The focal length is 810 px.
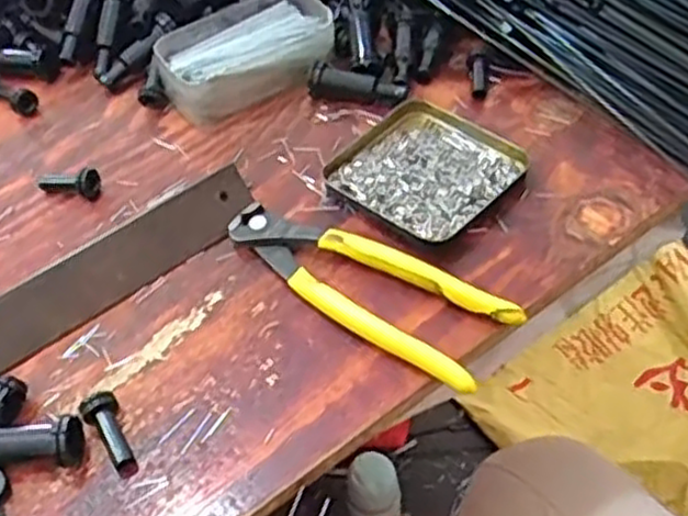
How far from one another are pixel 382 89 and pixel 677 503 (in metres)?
0.786

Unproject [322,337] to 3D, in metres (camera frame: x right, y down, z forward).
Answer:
(-0.012, 0.042, 0.421)

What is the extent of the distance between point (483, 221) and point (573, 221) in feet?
0.166

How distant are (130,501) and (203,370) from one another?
0.074 m

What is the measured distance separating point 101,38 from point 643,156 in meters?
0.374

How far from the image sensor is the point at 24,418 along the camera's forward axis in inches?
15.76

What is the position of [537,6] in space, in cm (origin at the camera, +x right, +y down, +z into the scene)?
(12.7, -16.6, 53.5)

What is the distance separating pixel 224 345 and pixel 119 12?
28.0 cm

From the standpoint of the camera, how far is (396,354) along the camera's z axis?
40.6cm

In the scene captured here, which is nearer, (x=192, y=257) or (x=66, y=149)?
(x=192, y=257)

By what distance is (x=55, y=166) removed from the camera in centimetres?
51.9

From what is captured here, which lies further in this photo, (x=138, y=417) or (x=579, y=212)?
(x=579, y=212)

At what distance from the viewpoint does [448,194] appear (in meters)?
0.477

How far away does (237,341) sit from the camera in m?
0.421

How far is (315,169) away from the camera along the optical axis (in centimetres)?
50.2

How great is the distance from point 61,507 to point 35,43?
0.371 metres

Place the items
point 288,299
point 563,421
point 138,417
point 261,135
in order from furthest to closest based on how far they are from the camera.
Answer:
point 563,421 > point 261,135 > point 288,299 > point 138,417

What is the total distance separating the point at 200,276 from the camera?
1.485 ft

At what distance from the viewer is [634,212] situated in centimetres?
46.3

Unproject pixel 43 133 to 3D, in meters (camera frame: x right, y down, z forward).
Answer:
(-0.205, -0.085, 0.543)

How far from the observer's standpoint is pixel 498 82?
1.771 ft

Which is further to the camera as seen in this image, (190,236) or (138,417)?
(190,236)

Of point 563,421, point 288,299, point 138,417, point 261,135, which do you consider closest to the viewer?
point 138,417
